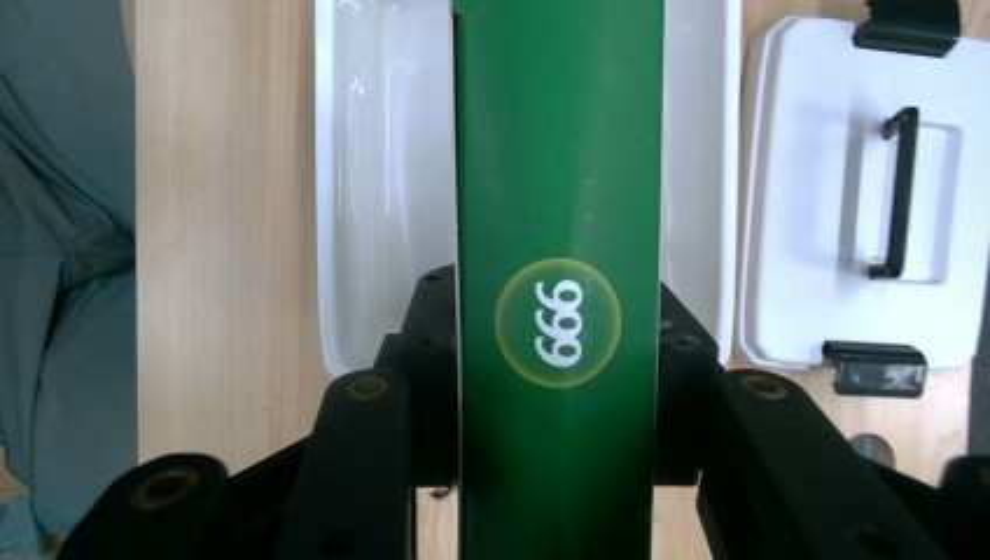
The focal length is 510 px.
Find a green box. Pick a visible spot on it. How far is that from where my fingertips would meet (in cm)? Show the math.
Where the fingertips would meet: at (534, 309), depth: about 11.2 cm
Green box: at (559, 78), depth: about 6.6 cm
Ahead = object depth - fingertip depth = 6.6 - 11.2 = -4.6 cm
Right of the fingertips: about 0.0 cm
Down from the fingertips: about -3.3 cm
Total distance = sqrt(ahead^2 + right^2 + down^2) = sqrt((-4.6)^2 + 0.0^2 + (-3.3)^2) = 5.7 cm
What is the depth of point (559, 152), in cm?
6.7
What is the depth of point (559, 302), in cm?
6.9
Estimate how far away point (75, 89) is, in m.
0.388
